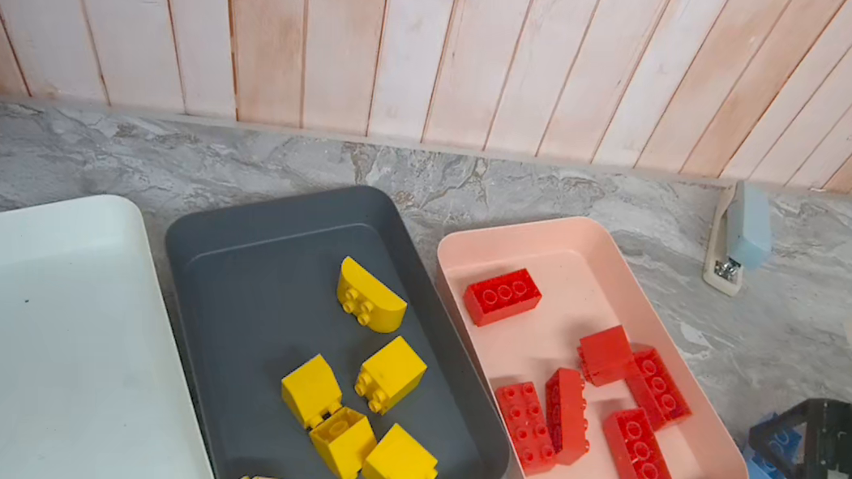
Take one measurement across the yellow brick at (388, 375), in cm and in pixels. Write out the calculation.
Real span ≈ 4.9 cm
Endpoints: (363, 397), (415, 353)
Span in pixels = sqrt((415 - 363)^2 + (397 - 353)^2) = 68 px
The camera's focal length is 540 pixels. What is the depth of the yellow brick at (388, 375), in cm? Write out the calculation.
Distance = focal length * real span / span in pixels = 540 * 4.9 / 68 = 38.9 cm
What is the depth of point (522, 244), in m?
0.537
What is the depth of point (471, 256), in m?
0.516
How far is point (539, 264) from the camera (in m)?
0.550
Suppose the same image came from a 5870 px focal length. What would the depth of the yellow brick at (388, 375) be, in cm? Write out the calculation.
Distance = focal length * real span / span in pixels = 5870 * 4.9 / 68 = 423.0 cm
